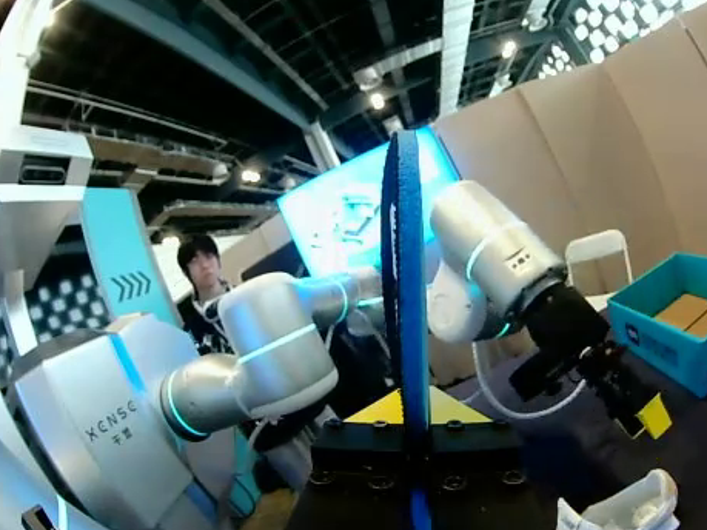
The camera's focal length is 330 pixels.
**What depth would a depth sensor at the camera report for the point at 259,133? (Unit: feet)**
19.1 ft.

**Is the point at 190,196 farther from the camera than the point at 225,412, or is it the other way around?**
The point at 190,196.

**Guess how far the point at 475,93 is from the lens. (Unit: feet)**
19.1 ft.

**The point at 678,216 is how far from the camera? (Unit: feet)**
4.8 ft.

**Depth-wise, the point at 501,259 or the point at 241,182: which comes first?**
The point at 501,259.

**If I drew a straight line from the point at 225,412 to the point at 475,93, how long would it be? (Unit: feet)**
23.5 ft.

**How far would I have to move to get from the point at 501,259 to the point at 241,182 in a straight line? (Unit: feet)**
22.2 ft.

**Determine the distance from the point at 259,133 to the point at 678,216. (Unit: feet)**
21.2 ft.

